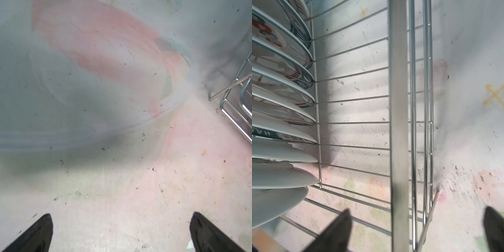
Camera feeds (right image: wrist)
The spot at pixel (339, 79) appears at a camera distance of 28 centimetres.
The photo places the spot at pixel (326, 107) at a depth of 30 centimetres.
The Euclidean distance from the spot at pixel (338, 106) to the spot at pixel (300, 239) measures 33 centimetres.
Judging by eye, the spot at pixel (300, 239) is 40 centimetres from the camera.
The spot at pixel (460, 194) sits 15 centimetres from the camera.
